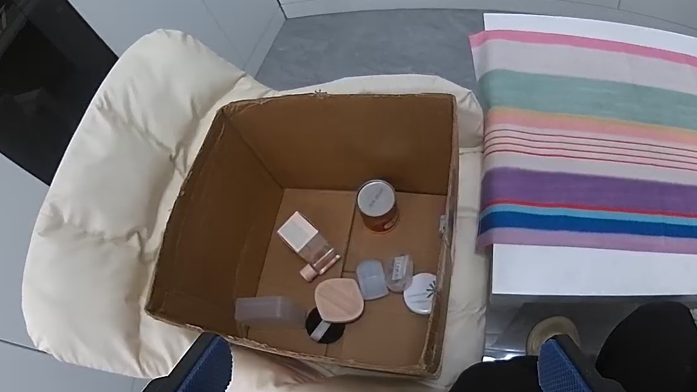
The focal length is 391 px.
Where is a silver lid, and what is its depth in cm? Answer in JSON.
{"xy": [377, 206], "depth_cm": 51.2}
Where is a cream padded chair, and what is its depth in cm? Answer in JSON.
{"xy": [119, 180], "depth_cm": 44.2}
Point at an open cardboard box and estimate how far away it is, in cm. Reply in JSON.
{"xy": [322, 130], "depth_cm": 46.8}
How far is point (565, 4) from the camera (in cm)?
113.5
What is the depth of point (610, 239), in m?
0.454
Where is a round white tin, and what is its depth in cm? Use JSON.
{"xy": [421, 293], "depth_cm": 50.1}
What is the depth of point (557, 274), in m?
0.455
